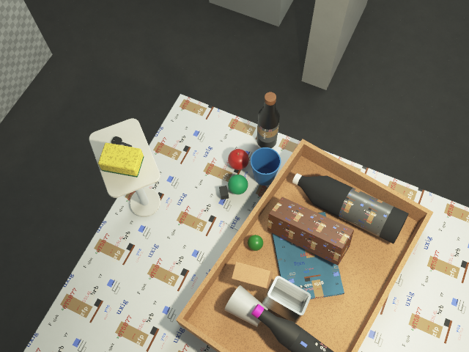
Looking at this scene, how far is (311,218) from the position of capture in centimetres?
133.1

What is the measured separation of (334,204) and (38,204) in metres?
1.622

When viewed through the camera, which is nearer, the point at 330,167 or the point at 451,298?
the point at 451,298

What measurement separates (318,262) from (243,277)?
8.47 inches

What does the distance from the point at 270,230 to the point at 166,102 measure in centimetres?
146.9

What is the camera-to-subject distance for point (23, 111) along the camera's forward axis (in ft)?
8.750

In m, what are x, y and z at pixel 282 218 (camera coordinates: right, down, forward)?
(0.124, 0.109, 1.330)

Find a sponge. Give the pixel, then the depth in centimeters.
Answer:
(121, 160), 114.5 centimeters

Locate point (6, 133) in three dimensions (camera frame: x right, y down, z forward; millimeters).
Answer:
(-1162, -218, 2613)

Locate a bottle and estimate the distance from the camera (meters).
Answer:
(353,206), 1.329 meters

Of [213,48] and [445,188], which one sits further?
[213,48]

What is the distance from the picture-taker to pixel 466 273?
1.356 metres

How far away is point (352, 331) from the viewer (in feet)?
4.254

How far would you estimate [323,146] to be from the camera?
255.2cm

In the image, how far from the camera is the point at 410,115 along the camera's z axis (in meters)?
2.619

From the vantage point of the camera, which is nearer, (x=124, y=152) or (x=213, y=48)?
(x=124, y=152)

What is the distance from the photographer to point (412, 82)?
270.4cm

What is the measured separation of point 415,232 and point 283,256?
353mm

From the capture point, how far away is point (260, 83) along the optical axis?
2718mm
